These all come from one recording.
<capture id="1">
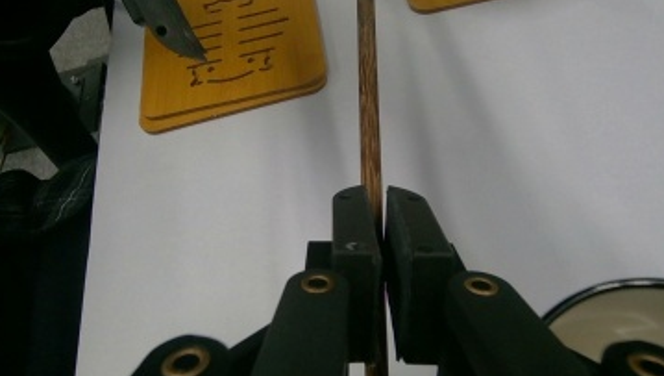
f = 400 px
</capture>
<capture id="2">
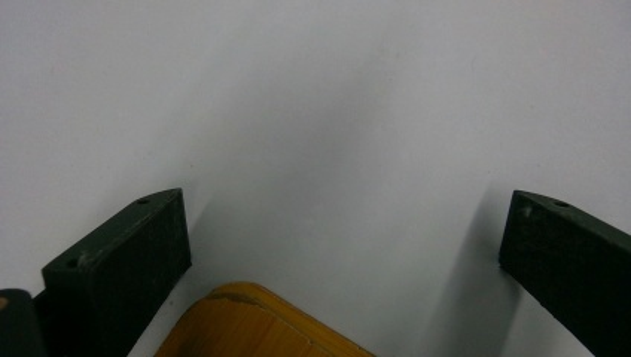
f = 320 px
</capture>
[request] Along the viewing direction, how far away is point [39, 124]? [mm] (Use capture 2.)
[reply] about 107 millimeters
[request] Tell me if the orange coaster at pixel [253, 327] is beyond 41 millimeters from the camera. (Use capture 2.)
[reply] yes
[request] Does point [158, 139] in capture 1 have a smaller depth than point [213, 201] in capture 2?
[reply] no
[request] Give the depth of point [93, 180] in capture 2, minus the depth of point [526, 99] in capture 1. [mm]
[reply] -156 millimeters
